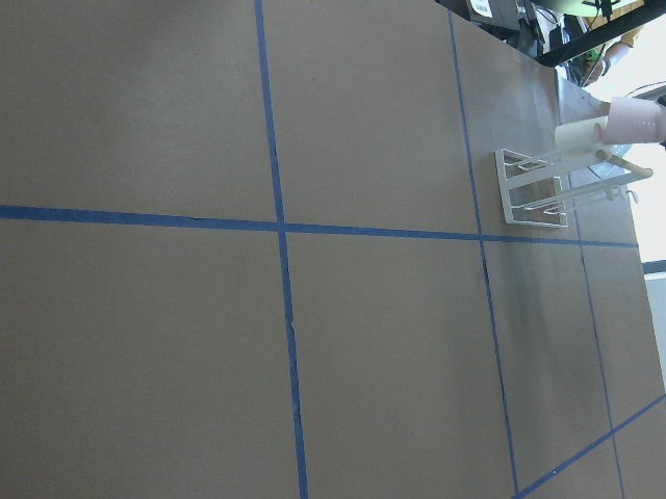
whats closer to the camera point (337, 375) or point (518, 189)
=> I'd say point (337, 375).
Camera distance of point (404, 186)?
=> Depth: 66.7 centimeters.
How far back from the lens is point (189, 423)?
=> 41.2 centimeters from the camera.
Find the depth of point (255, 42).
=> 53.2 centimeters, roughly.
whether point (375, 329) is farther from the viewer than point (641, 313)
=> no
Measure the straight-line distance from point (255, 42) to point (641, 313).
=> roughly 119.0 centimeters
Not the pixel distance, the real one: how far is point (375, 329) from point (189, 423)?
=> That's roughly 24.7 centimeters.
